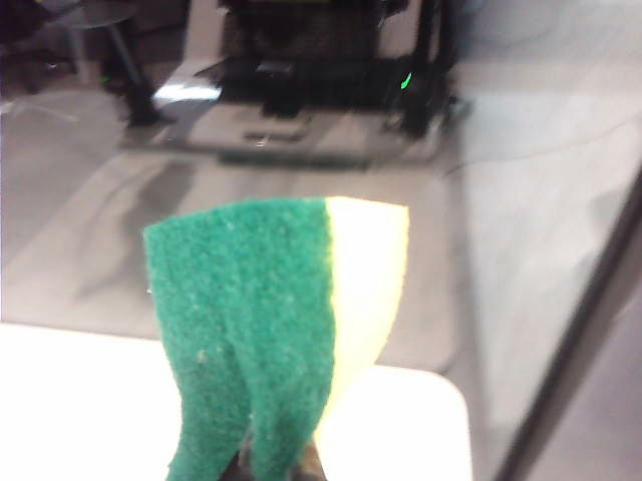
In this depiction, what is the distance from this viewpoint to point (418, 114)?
3.115 ft

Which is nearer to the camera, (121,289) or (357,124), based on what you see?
(121,289)

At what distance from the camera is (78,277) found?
73.0cm

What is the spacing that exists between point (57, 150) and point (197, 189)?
1.289 ft

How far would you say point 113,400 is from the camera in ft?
1.850

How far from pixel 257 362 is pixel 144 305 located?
2.167 feet

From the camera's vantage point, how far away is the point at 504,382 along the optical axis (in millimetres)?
620

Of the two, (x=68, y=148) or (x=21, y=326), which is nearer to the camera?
(x=21, y=326)

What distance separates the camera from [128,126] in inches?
42.55

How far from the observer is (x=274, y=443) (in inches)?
3.38

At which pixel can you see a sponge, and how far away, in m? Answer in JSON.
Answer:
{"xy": [271, 332], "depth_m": 0.076}

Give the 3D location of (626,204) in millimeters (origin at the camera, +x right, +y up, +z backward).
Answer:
(256, 29, -392)

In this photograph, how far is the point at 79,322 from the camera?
65.9cm

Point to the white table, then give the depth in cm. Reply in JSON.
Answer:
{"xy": [79, 400], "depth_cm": 56.5}

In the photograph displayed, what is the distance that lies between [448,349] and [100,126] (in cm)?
97.2

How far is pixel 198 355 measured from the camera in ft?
0.290

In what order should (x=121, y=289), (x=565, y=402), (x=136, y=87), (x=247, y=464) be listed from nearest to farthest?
(x=247, y=464) → (x=565, y=402) → (x=121, y=289) → (x=136, y=87)

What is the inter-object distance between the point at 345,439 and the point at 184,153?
71.8 cm

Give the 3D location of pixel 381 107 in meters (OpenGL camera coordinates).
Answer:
(0.129, 0.308, -1.070)
